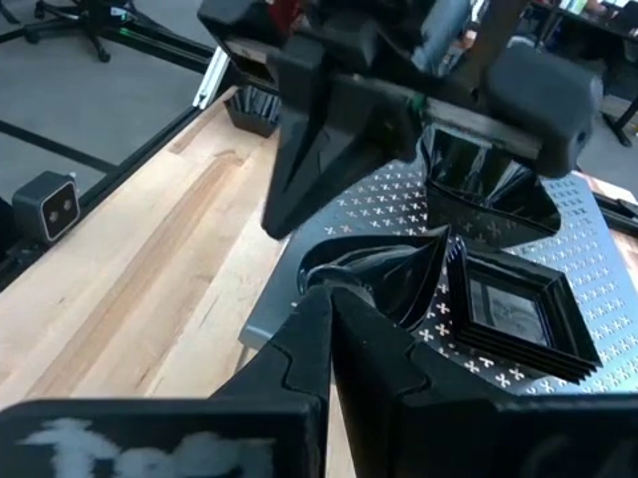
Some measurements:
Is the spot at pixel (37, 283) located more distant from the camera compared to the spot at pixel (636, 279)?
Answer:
no
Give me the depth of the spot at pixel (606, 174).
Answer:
~3316 mm
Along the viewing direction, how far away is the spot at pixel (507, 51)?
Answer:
~175 mm
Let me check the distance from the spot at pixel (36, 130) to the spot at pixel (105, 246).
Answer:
~1866 mm
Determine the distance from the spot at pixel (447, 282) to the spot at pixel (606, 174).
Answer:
~3740 mm
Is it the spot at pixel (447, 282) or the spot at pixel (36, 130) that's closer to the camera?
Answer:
the spot at pixel (447, 282)
